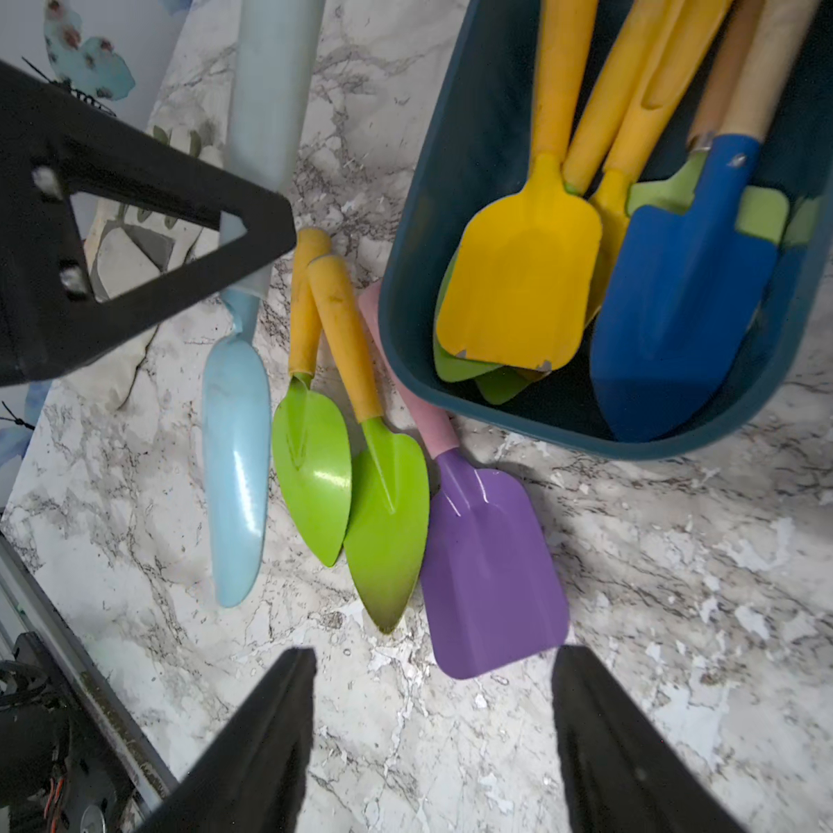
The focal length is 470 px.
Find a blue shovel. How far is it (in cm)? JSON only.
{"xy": [693, 270], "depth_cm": 19.7}
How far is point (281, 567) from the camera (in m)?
0.312
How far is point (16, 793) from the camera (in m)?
0.338
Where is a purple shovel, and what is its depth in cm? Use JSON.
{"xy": [495, 597], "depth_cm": 22.9}
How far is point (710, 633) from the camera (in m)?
0.194
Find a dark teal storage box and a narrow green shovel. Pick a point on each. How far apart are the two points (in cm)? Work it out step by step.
Dark teal storage box: at (476, 148), depth ~ 25.1 cm
Narrow green shovel: at (388, 510), depth ~ 27.6 cm
Gap across the image ~ 19.2 cm
Depth gap = 27.6 - 25.1 = 2.5 cm
Straight-line distance = sqrt(gap across the image**2 + depth gap**2) = sqrt(19.2**2 + 2.5**2) = 19.4 cm
